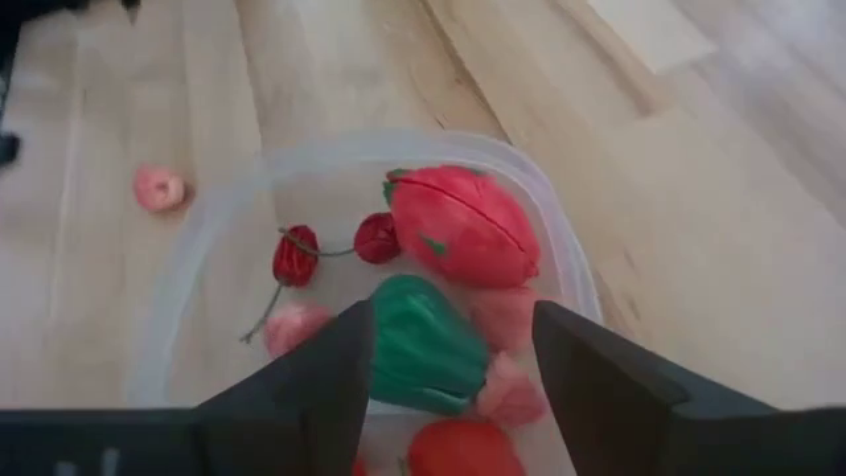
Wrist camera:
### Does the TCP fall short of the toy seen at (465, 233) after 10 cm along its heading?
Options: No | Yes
No

